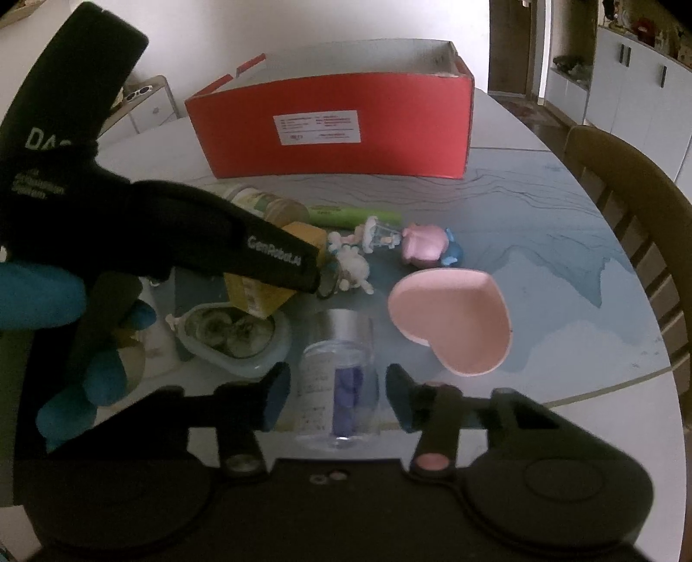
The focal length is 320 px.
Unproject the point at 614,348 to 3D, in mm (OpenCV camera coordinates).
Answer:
(181, 36, 152)

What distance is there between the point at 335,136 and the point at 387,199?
0.246 feet

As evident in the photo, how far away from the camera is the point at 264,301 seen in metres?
0.16

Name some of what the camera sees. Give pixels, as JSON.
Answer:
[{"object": "clear jar", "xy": [338, 380]}, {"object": "carton", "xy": [264, 289]}]

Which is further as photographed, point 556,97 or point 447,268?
point 556,97

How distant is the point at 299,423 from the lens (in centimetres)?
12.7

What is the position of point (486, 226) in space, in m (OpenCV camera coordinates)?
(0.116, -0.054, 0.234)

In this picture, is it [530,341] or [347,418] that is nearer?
[347,418]

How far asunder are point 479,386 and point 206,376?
160mm

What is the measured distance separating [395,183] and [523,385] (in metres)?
0.21

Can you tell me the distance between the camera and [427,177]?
0.924 feet

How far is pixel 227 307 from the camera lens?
7.85 inches

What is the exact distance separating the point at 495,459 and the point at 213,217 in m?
0.10

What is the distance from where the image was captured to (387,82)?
20.9 centimetres

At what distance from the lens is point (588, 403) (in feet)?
0.45

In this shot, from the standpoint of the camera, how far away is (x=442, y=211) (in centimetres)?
24.9

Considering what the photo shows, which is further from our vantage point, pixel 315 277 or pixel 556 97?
pixel 556 97

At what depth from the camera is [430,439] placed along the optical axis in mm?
71
